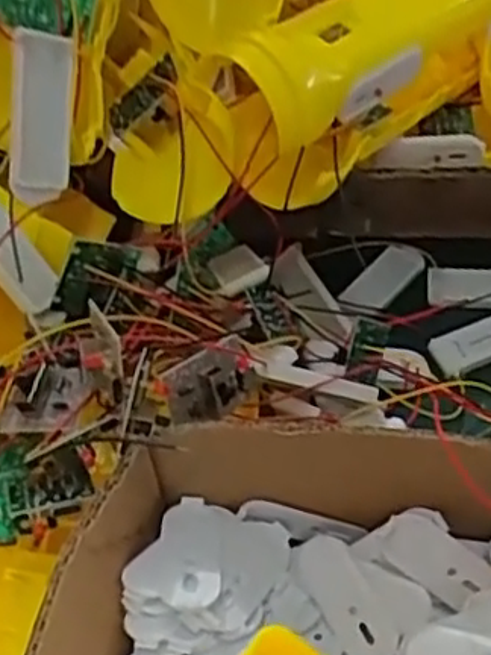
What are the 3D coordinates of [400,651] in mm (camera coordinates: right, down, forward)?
(52, 109, 286)

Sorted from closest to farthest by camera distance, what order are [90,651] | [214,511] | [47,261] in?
[90,651] < [214,511] < [47,261]

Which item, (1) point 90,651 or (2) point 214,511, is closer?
(1) point 90,651

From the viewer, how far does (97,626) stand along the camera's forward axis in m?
0.284

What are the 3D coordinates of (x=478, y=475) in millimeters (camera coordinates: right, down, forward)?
(75, 48, 279)

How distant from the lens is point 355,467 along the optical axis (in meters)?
0.292

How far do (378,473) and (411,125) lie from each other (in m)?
0.176

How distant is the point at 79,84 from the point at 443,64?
0.577ft

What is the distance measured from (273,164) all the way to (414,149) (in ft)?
0.276

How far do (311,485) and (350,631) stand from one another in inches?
2.06

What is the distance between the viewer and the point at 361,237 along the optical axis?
0.456 m

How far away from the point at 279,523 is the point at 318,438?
5.2 cm

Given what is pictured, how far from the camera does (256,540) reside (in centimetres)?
31.3

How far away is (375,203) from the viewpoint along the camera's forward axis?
1.443 ft

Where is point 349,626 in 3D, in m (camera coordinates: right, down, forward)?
(0.036, 0.103, 0.295)

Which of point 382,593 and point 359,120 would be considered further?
point 359,120

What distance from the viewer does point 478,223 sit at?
444mm

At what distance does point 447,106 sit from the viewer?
0.413 metres

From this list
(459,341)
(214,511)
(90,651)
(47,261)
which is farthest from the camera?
(459,341)

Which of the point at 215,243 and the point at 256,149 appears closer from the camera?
the point at 256,149

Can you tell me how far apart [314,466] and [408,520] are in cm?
3.7

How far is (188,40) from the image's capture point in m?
0.391

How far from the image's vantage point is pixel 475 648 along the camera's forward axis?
276 millimetres
